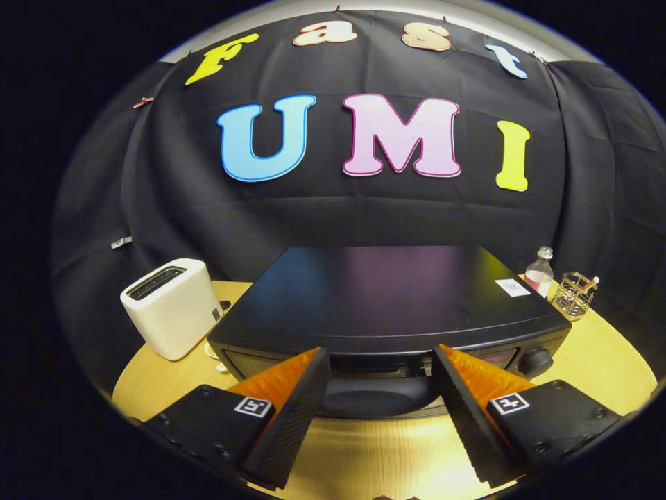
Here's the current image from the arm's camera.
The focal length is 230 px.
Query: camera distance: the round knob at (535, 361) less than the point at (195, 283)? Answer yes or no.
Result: Yes
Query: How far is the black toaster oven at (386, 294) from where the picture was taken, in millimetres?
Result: 212
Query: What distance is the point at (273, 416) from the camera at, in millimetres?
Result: 64
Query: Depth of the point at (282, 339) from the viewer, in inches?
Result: 6.4
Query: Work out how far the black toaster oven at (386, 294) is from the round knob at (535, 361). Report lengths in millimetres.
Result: 170
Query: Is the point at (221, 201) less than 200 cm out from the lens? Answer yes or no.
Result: Yes
